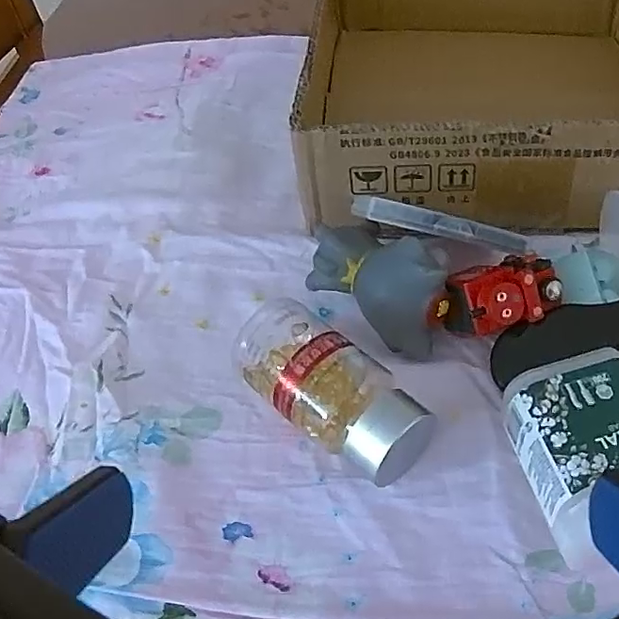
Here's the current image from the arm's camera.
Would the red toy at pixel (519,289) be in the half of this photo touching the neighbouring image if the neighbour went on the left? No
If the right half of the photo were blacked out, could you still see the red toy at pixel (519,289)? No
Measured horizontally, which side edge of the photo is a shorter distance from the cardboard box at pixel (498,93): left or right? Right
